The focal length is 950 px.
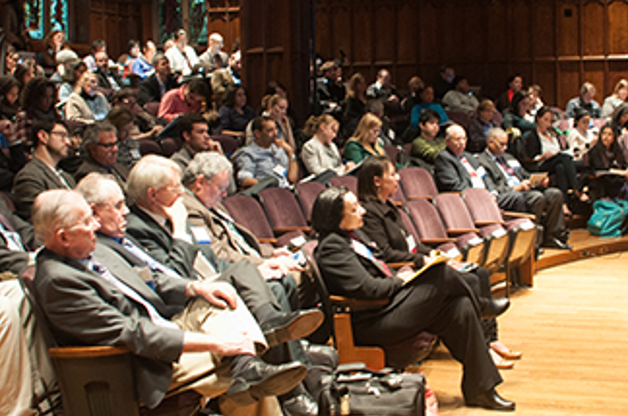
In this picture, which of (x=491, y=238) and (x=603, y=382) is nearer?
(x=603, y=382)

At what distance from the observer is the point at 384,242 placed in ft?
15.8

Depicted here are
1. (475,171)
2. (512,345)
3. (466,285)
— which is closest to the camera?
(466,285)

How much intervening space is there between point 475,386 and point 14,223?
2152 millimetres

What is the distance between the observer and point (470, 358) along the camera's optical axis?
4.14 metres

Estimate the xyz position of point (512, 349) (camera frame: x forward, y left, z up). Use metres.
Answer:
(5.14, -1.09, -0.78)

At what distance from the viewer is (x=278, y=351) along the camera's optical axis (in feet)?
11.8

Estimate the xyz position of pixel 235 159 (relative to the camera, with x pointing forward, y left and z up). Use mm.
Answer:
(7053, 570, 359)

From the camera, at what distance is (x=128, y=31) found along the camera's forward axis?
16.2 meters

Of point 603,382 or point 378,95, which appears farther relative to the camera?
point 378,95

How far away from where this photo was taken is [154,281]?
3461mm

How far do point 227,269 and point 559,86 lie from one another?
10746 mm

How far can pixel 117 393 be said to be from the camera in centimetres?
294

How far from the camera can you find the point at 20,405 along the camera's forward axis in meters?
3.15

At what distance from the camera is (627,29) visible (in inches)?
522

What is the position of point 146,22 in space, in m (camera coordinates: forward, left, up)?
(16.31, 2.82, 3.16)

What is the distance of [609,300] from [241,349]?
395 centimetres

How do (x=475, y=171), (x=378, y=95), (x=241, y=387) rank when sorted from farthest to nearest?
(x=378, y=95) → (x=475, y=171) → (x=241, y=387)

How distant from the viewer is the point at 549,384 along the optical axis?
4.48 meters

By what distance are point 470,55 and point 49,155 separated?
32.8 ft

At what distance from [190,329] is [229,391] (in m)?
0.35

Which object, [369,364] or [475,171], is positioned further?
[475,171]

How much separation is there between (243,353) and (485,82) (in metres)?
11.5
